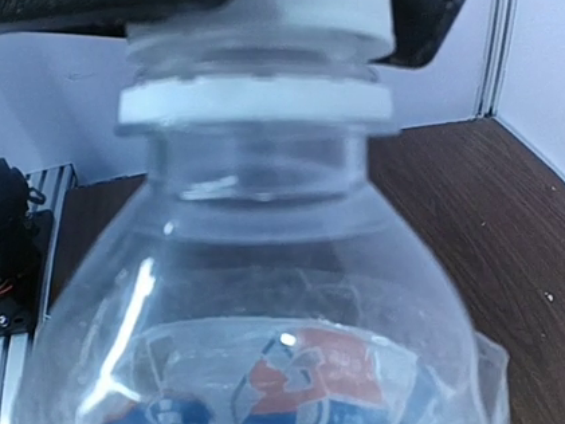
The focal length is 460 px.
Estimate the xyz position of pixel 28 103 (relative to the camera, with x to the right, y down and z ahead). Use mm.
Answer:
(-361, -159, 572)

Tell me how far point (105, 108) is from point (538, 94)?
26.07 inches

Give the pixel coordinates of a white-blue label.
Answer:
(295,413)

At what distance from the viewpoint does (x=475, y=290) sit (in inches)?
17.34

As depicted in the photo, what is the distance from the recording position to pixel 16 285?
1.471 feet

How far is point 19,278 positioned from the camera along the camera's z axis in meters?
0.455

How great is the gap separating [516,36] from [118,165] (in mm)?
676

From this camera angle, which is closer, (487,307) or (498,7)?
(487,307)

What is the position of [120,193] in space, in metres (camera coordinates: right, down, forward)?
(-0.220, -0.026, 0.592)

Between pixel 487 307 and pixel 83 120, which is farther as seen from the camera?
pixel 83 120

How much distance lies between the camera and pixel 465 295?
1.433 feet

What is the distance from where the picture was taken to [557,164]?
0.623 m

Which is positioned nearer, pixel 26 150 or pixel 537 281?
pixel 537 281

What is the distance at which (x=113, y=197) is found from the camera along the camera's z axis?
1.922 ft

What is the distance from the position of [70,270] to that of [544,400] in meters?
0.511

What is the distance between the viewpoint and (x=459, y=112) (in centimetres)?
76.5

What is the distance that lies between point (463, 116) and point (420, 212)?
1.101 feet

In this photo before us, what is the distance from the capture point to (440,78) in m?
0.715
